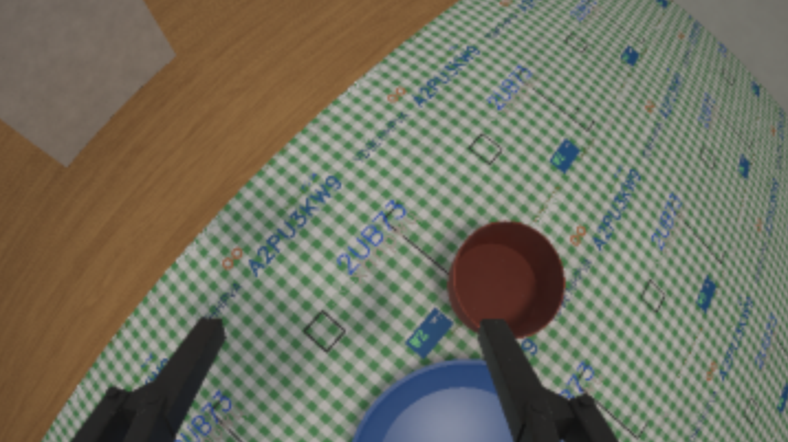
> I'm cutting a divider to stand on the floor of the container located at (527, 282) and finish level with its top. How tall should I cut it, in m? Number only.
0.045
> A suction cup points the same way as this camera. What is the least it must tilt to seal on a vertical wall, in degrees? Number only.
71
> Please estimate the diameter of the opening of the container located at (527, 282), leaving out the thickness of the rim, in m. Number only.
0.086
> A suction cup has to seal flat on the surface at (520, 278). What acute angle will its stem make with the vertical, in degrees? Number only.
2
